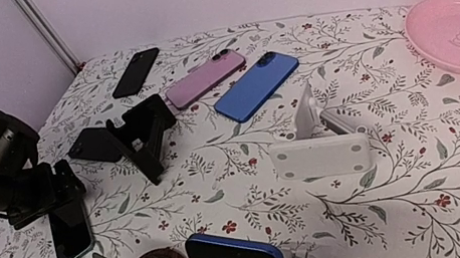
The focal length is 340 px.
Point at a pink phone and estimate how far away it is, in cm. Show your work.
Location: (225, 62)
Opposite edges: (171, 101), (238, 54)
Apparent size = sqrt((238 - 171)**2 + (101 - 54)**2) = 82 px
Real size ~ 14.7 cm
Depth = focal length * real size / apparent size = 340 * 14.7 / 82 = 61.0 cm
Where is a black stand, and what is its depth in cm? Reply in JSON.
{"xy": [147, 121], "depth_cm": 52.9}
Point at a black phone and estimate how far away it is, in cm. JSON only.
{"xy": [134, 77], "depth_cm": 70.7}
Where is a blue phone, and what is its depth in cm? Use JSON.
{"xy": [254, 87], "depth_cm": 51.7}
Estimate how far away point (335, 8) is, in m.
0.567
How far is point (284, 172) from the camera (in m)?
0.383
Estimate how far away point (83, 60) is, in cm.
92.1
